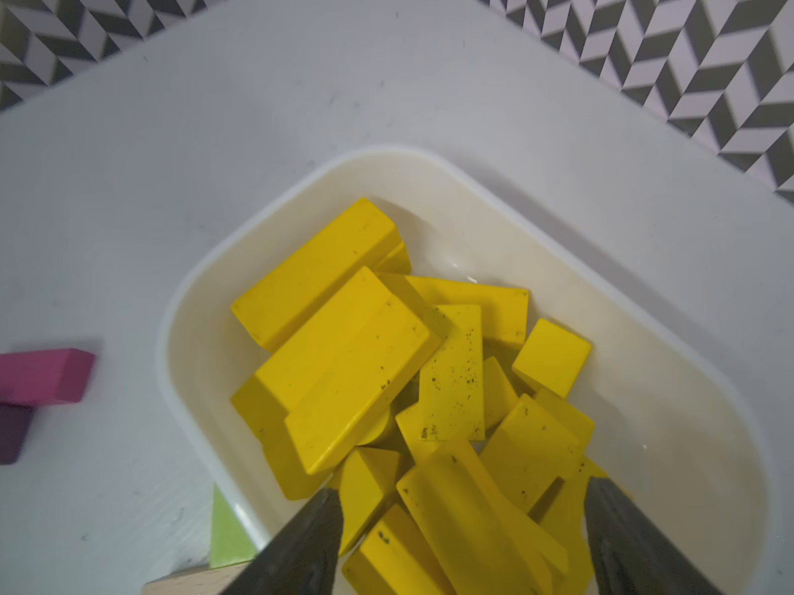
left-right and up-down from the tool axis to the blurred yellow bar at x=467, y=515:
right 1 centimetre and down 4 centimetres
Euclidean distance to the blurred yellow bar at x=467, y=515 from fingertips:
4 centimetres
